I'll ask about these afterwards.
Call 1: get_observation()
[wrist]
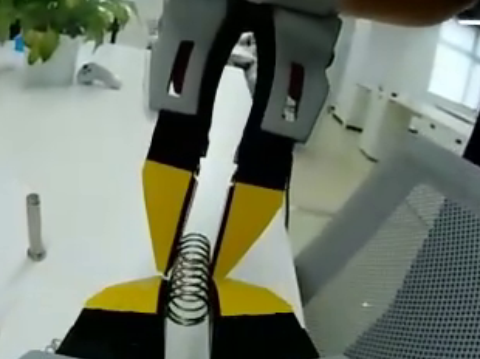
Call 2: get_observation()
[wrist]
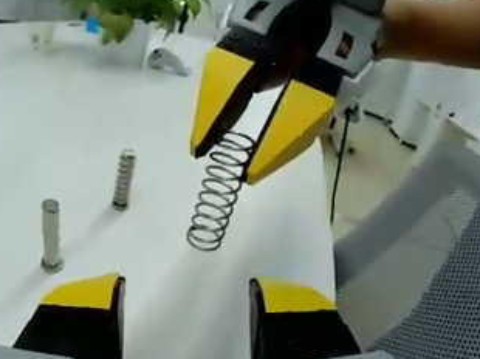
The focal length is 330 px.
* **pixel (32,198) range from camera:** 25 centimeters
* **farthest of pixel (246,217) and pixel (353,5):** pixel (246,217)
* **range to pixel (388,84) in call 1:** 425 centimeters
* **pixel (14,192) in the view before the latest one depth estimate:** 29 centimeters
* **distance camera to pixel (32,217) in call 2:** 23 centimeters
